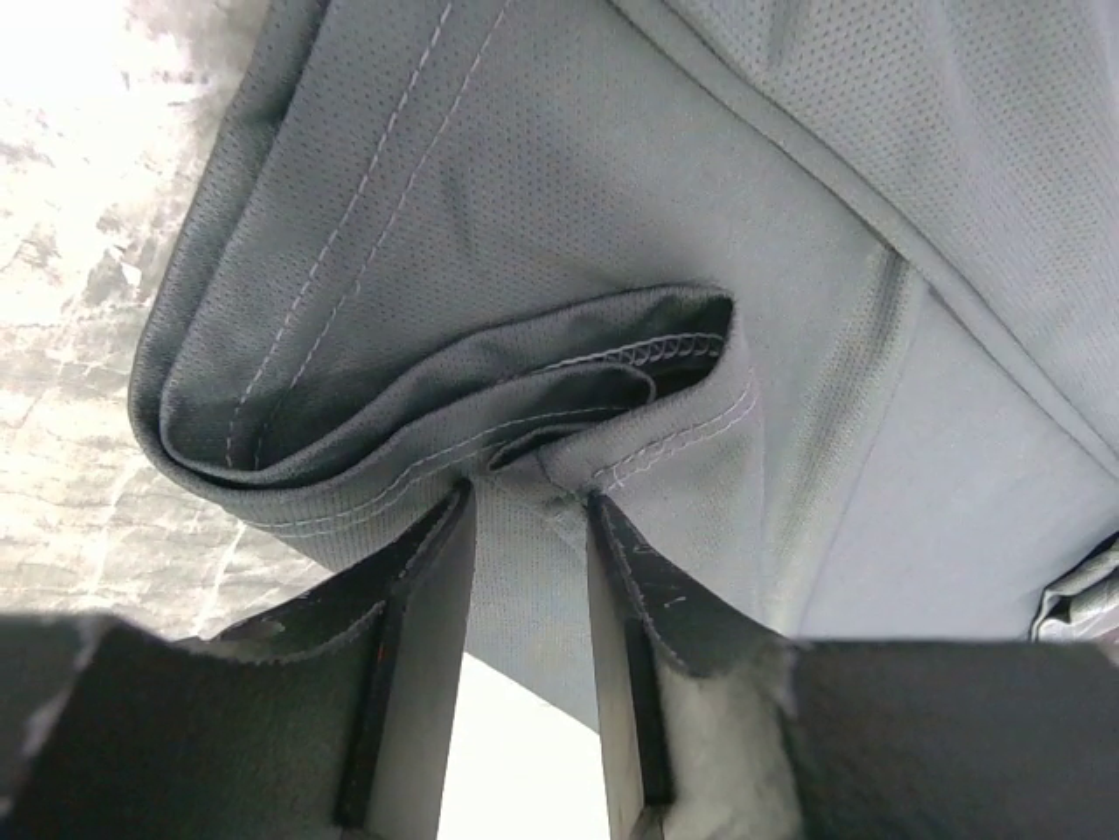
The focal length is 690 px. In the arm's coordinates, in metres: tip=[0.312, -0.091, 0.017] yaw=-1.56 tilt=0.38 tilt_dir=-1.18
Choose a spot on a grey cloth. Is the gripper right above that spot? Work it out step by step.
Grey cloth: pixel (759, 270)
Going straight down, the gripper lands at: (525, 495)
Offset right in the picture ≈ 0.050 m
Offset up in the picture ≈ 0.046 m
Picture right, in the arm's axes = (cos(yaw), sin(yaw)) = (cos(-1.56), sin(-1.56)) = (0.011, -1.000)
Picture up, in the arm's axes = (-sin(yaw), cos(yaw)) = (1.000, 0.011)
Move = offset right × picture right + offset up × picture up = 0.050 × (0.011, -1.000) + 0.046 × (1.000, 0.011) = (0.047, -0.049) m
New position = tip + move = (0.312, -0.091) + (0.047, -0.049) = (0.359, -0.140) m
Length of the move = √(0.047² + (-0.049)²) = 0.068 m
Lined up (within 0.02 m)? 0.068 ≥ 0.02, so no
